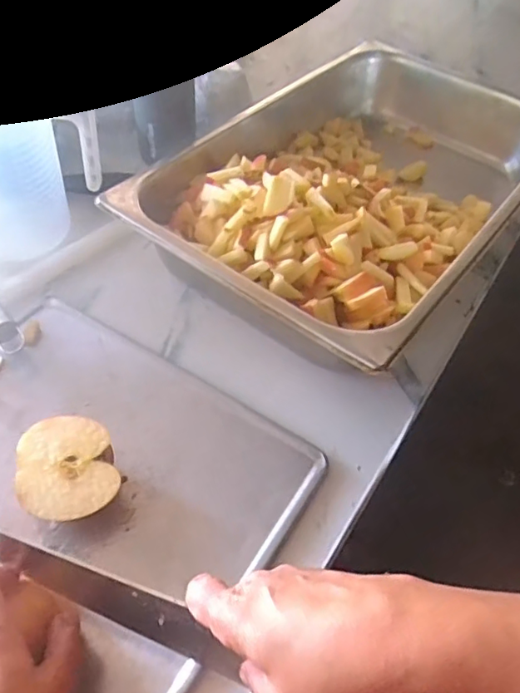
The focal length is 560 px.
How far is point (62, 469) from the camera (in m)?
0.41
